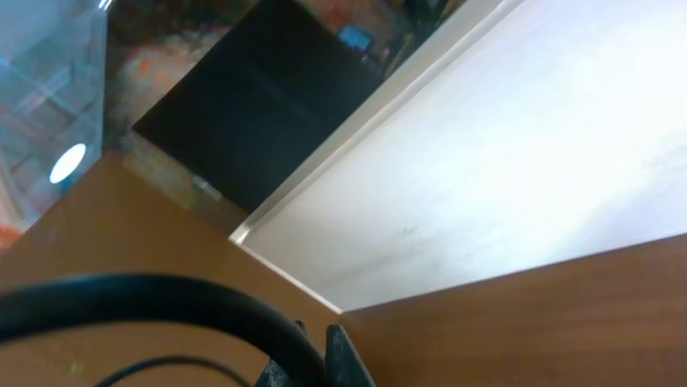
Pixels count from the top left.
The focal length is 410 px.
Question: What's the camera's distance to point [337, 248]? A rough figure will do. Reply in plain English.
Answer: The depth of point [337, 248] is 0.91 metres.

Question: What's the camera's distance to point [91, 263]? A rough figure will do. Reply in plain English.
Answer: The depth of point [91, 263] is 0.90 metres.

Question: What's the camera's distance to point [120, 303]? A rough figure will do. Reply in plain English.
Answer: The depth of point [120, 303] is 0.06 metres.

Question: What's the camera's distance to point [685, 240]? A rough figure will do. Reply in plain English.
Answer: The depth of point [685, 240] is 0.52 metres.

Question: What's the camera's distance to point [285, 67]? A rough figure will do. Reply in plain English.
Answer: The depth of point [285, 67] is 1.45 metres.

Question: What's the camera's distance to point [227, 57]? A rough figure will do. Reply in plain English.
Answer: The depth of point [227, 57] is 1.34 metres.

